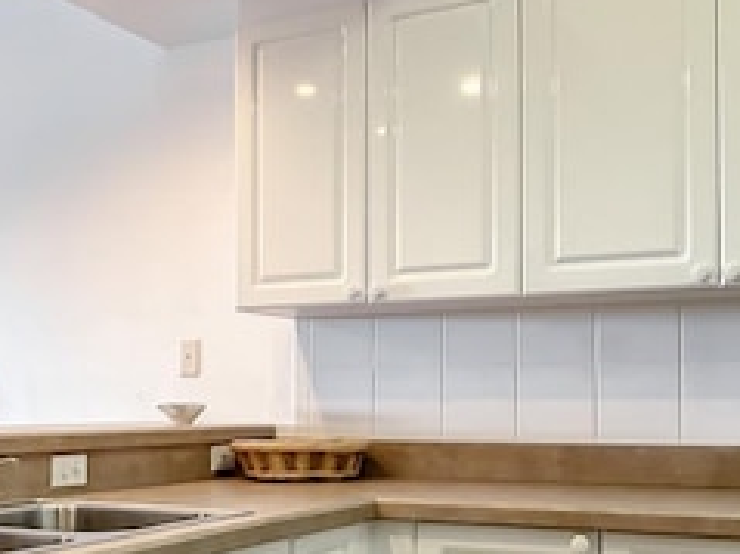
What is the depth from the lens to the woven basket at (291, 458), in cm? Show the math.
Edges: (234, 460), (366, 460)
True span across the view ~ 33.5 cm
Apparent span = 366 - 234 = 132 px
Focal length ~ 1040 px
Depth = focal length * true span / apparent span = 1040 * 33.5 / 132 = 263.9 cm
